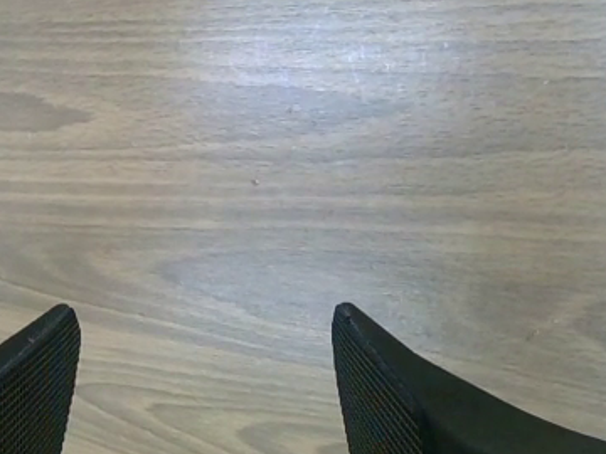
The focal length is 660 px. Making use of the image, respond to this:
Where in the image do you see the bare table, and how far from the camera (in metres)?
(243, 160), 0.253 metres

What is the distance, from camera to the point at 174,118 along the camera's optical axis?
0.260 meters

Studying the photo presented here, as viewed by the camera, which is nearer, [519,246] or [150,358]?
[519,246]

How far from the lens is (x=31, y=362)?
0.108 m

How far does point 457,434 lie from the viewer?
0.078 metres

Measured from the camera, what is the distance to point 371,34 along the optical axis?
22.8cm

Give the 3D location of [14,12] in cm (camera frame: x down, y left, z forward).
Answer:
(-9.6, 12.8, 28.1)

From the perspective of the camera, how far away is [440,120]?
0.224m

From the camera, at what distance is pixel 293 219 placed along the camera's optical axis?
249mm

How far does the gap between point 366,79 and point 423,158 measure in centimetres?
3.3

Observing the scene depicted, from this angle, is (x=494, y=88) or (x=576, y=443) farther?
(x=494, y=88)

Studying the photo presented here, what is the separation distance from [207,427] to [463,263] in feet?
0.428

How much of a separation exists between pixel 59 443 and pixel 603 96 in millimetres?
179

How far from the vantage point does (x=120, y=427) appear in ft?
0.982

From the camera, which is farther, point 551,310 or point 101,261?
point 101,261

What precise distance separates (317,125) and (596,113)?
3.49 inches

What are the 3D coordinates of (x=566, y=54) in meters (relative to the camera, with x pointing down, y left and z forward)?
(-0.052, -0.079, 0.208)

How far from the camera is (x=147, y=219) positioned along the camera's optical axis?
27.4cm
